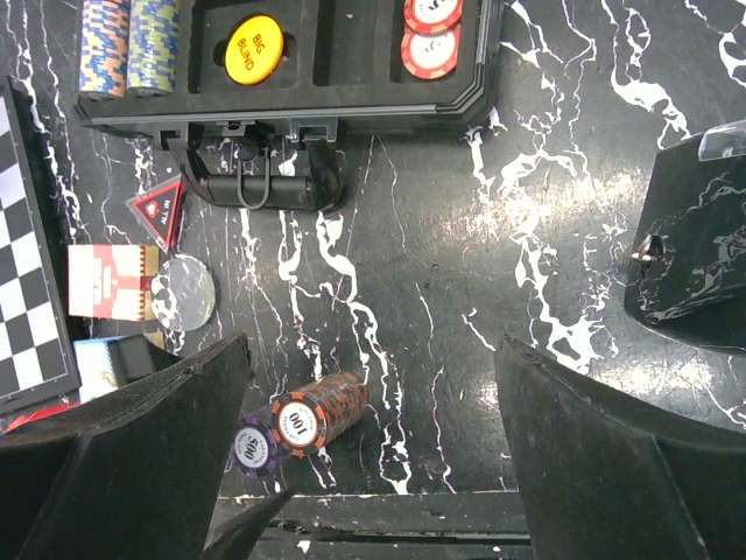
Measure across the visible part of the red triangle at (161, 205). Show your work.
True span ≈ 4.7 cm
Endpoints: (153, 189), (177, 235)
Apparent span = √((177 - 153)² + (235 - 189)²) = 52 px
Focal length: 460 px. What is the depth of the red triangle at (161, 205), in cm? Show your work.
Distance from the camera = focal length · true span / apparent span = 460 · 4.7 / 52 = 41.6 cm
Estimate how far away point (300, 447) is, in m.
0.284
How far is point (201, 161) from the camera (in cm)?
35.8
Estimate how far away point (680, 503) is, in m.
0.059
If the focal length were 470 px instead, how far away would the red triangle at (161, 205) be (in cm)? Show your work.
Distance from the camera = focal length · true span / apparent span = 470 · 4.7 / 52 = 42.5 cm
